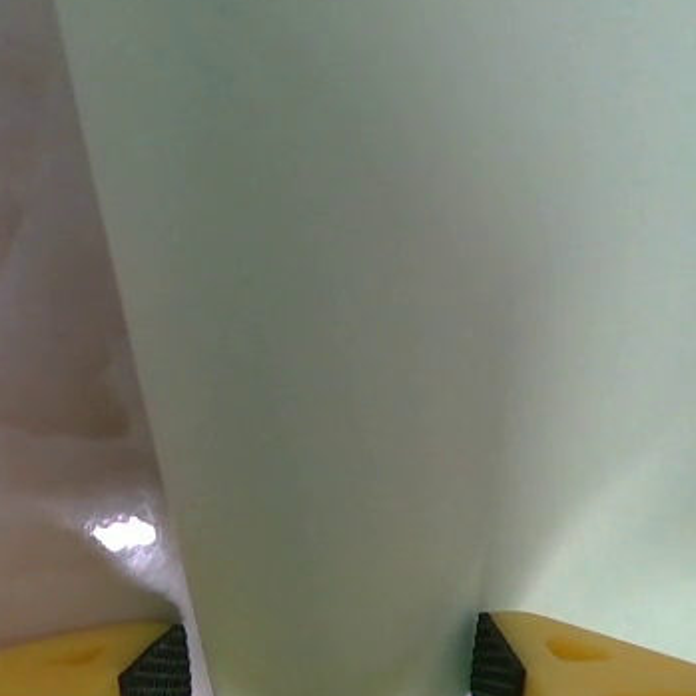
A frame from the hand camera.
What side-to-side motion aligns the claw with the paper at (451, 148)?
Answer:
1.3 centimeters to the right.
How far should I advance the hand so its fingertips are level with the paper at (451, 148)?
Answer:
1.2 centimeters.
